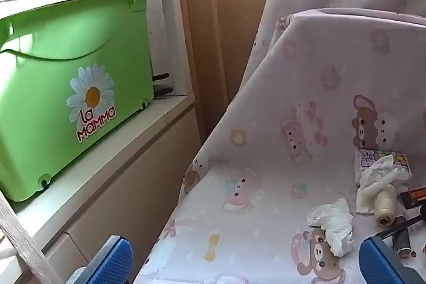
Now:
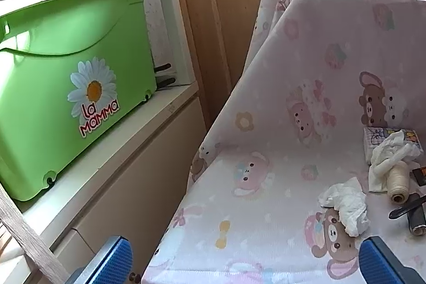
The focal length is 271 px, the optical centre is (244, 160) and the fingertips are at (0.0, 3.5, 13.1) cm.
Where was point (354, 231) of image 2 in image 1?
[339, 251]
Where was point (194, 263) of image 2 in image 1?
[183, 273]
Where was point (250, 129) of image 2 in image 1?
[243, 145]
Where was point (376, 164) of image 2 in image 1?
[364, 186]
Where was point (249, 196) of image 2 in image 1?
[239, 211]
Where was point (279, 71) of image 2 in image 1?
[275, 89]
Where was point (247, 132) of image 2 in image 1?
[240, 148]
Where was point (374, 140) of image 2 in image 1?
[364, 162]
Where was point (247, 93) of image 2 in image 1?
[242, 110]
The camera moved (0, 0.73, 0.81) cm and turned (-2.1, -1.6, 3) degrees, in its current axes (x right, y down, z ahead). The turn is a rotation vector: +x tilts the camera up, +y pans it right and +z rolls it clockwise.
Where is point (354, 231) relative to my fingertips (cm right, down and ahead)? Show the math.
In image 1: (339, 251)
Lens distortion: too large to triangulate
Depth by eye ≈ 21.8 cm
Right of the camera ≈ 9.6 cm
Down from the camera ≈ 6.3 cm
Offset = (right, down, depth) - fingertips = (9.6, 6.3, 21.8) - (0.0, 3.5, 13.1) = (9.6, 2.8, 8.7) cm
Would closing now pinch that exact spot? no
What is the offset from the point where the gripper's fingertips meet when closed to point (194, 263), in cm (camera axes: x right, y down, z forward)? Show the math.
In image 1: (183, 273)
Lens distortion: too large to triangulate
Depth by eye ≈ 22.9 cm
Right of the camera ≈ -4.4 cm
Down from the camera ≈ 9.3 cm
Offset = (right, down, depth) - fingertips = (-4.4, 9.3, 22.9) - (0.0, 3.5, 13.1) = (-4.4, 5.8, 9.8) cm
Would closing now pinch that exact spot? no
